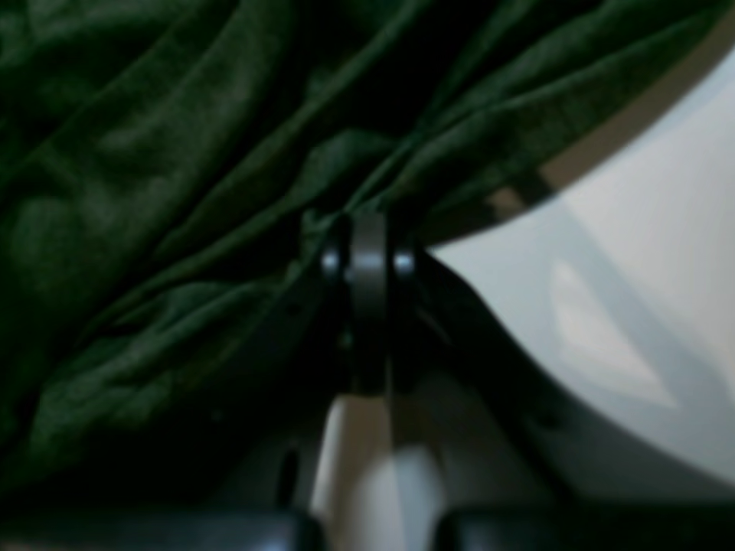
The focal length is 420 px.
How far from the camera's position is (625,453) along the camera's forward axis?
0.164 ft

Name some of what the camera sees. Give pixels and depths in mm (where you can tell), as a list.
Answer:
- green shirt (106, 229)
- white tabletop (720, 253): 92 mm

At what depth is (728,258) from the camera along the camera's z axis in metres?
0.091

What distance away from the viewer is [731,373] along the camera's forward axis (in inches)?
3.51

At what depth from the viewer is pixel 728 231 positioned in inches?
3.59

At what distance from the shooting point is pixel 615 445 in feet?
0.168

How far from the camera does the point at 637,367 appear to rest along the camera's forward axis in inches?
3.83
